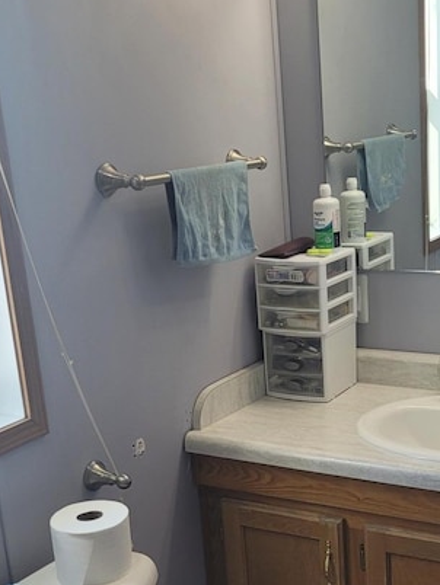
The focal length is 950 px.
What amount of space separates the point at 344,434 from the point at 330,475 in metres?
0.14

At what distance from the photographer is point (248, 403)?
2.32m

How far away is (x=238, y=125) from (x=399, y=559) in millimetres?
1070

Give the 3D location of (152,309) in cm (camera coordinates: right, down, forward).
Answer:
(-14, 4, 202)

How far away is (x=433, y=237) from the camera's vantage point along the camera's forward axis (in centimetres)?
231

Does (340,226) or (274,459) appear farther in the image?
(340,226)

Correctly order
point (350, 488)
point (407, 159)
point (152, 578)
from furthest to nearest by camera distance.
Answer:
point (407, 159) > point (350, 488) > point (152, 578)

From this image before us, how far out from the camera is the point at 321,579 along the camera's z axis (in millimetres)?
2034

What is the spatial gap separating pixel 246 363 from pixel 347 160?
22.3 inches

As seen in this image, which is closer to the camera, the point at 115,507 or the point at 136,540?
the point at 115,507

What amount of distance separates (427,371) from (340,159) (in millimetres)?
577

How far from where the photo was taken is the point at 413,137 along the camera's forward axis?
7.58 ft

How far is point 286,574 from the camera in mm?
2086

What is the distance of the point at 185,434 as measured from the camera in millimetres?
2124

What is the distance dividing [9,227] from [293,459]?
0.75 metres

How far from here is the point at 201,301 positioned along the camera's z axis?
2.17 m

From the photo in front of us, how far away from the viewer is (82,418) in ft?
6.02

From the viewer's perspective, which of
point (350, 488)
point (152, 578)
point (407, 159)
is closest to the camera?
point (152, 578)

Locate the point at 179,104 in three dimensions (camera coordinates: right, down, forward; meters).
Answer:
(-0.08, -0.40, 2.08)

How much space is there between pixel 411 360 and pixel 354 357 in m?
0.15

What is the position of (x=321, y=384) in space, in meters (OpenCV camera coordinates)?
(0.25, 0.23, 2.30)

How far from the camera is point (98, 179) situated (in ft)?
6.09

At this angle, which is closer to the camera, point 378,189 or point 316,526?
point 316,526
